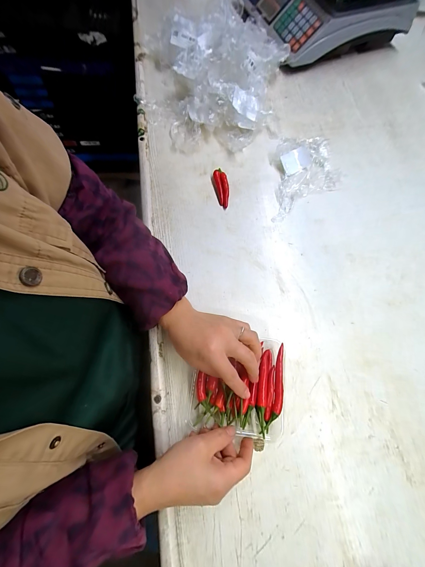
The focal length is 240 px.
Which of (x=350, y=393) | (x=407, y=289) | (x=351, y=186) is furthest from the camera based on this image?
(x=351, y=186)

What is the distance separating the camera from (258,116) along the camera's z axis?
1.562ft

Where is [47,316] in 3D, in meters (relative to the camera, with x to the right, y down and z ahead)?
(-0.133, 0.026, 0.190)

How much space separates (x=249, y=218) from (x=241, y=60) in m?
0.308

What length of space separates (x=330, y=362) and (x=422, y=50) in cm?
80.9

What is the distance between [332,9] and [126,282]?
676 millimetres

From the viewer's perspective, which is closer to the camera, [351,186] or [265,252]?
[265,252]

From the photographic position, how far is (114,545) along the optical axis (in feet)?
0.670

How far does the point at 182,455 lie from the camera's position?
0.250 metres

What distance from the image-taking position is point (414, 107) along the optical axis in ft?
1.757

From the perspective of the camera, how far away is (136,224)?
323 millimetres

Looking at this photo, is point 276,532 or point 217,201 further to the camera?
point 217,201

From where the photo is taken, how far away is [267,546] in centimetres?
28.7

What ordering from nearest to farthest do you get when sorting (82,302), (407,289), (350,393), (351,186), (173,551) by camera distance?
(82,302) → (173,551) → (350,393) → (407,289) → (351,186)

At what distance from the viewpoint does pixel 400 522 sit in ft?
0.989

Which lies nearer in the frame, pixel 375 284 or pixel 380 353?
pixel 380 353

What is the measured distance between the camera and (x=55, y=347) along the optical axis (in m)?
0.195

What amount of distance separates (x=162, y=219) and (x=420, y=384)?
48.8 centimetres

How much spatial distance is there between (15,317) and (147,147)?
1.407ft

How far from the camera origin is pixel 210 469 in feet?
0.803

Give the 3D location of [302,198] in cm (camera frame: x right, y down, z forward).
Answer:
(17.2, -16.3, 45.3)

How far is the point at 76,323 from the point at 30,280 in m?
0.055

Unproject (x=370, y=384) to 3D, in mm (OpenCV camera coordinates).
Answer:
(234, 149, 350)
